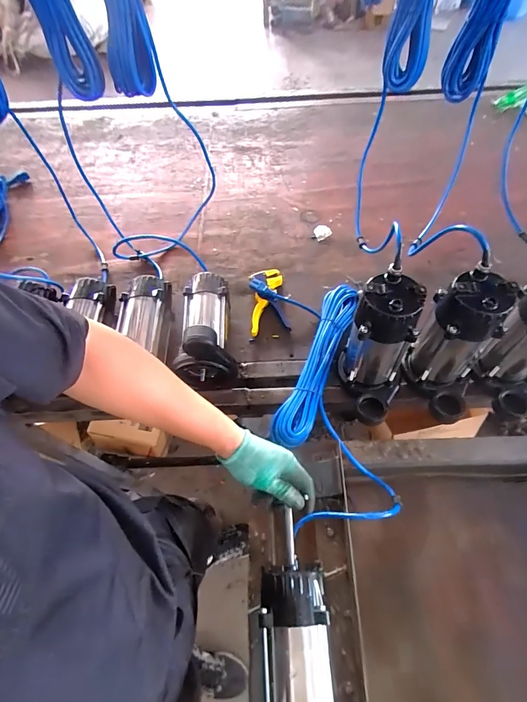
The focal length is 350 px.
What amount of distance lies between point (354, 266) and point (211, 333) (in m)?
0.413

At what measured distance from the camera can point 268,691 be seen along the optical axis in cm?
40.6

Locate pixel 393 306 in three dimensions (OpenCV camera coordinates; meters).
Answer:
(0.180, -0.060, 0.486)

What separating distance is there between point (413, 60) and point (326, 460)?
0.636 m

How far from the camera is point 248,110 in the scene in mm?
1197

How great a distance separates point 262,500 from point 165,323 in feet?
1.407

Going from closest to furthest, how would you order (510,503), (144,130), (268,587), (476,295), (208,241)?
(268,587) → (476,295) → (510,503) → (208,241) → (144,130)

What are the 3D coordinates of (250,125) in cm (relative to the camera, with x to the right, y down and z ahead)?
(-3.8, -70.2, 115.9)

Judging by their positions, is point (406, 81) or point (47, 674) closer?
point (47, 674)

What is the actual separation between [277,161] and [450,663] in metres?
1.223

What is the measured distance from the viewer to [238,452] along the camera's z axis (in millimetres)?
476

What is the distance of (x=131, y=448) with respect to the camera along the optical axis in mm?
1174

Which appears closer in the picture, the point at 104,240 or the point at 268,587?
the point at 268,587

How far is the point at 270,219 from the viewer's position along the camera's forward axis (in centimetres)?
95.4

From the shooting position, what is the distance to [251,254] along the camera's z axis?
0.885 metres

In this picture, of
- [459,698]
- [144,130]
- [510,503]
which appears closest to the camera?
[459,698]

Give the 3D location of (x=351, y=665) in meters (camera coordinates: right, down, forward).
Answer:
(0.120, 0.428, 0.451)

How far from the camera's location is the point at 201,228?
947 millimetres

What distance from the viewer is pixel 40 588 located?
0.710 feet

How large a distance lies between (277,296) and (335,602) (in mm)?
570

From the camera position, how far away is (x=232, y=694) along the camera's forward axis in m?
0.997

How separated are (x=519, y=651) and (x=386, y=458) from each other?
0.375 m
